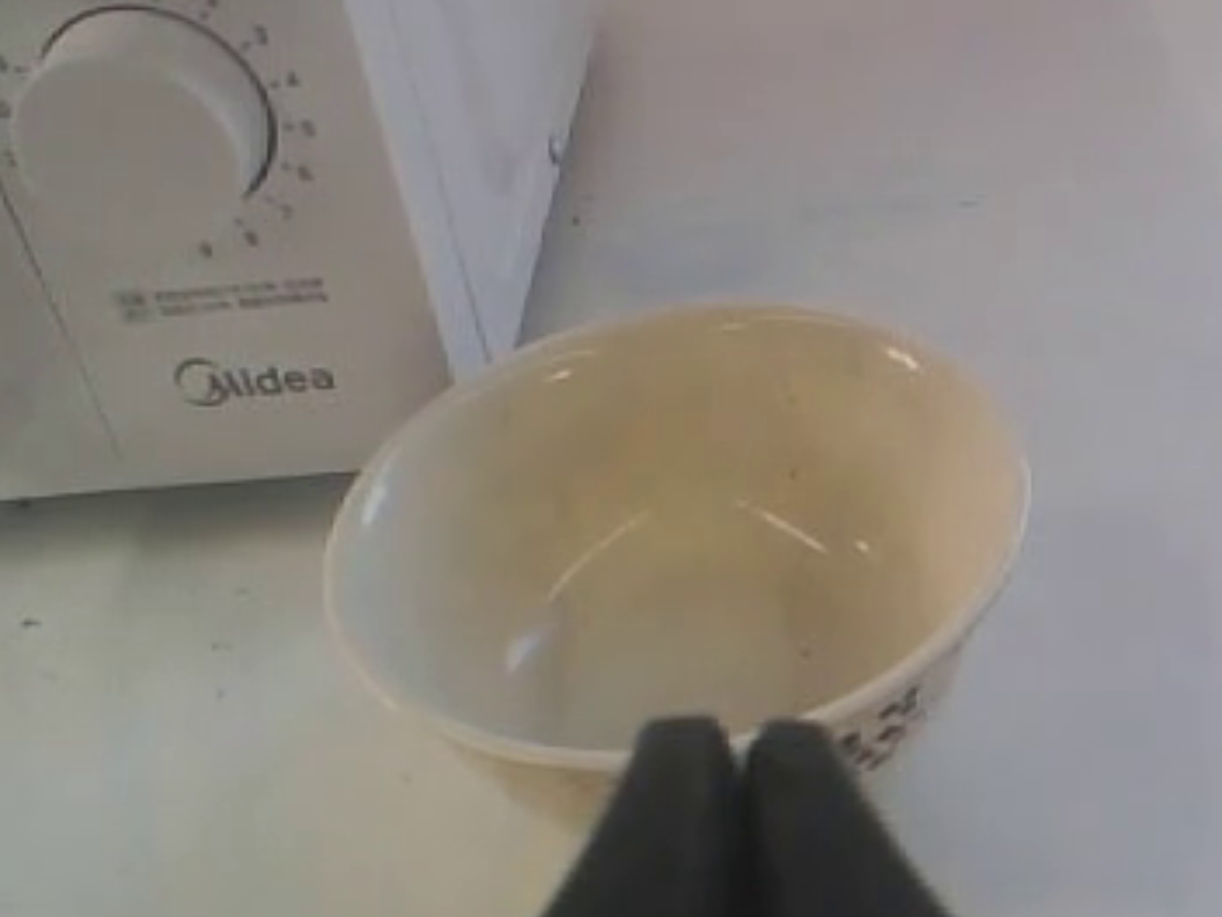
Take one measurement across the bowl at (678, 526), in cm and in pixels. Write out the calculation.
True size ≈ 12.7 cm
Edges: (327, 577), (1030, 493)
Size in the image = √((1030 − 327)² + (577 − 493)²) = 708 px
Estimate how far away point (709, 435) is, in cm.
37.3
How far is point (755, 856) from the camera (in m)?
0.10
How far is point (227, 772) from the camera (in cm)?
36.5
